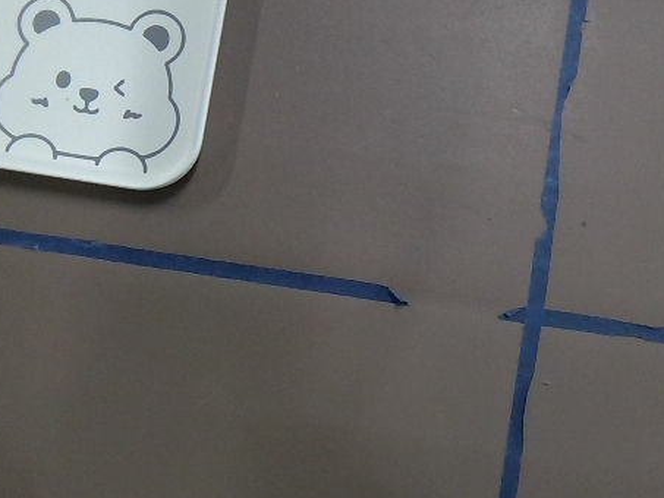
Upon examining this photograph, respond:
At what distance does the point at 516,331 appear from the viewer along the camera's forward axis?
0.387m

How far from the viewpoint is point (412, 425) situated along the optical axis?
0.385m

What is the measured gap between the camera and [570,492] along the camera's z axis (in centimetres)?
37.6

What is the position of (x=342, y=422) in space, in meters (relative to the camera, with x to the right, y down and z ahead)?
(0.006, 0.100, 0.387)

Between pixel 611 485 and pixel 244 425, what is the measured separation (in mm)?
213

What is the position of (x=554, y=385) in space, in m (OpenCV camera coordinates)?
(0.128, 0.079, 0.383)

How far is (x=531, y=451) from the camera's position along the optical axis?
38.0 cm

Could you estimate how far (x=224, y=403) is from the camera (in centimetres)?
39.2

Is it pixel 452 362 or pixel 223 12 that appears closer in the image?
pixel 452 362

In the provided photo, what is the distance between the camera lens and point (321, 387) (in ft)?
1.280

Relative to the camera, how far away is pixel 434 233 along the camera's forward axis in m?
0.395

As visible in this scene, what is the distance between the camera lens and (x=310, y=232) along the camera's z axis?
399 millimetres

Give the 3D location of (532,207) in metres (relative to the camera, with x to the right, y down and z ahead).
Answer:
(0.117, -0.024, 0.394)

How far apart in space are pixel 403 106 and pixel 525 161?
79 millimetres

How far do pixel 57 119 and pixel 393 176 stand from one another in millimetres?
203

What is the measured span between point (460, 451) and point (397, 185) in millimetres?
159

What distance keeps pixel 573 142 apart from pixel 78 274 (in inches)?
11.87

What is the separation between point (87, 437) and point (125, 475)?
3.1cm

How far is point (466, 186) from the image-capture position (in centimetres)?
39.7
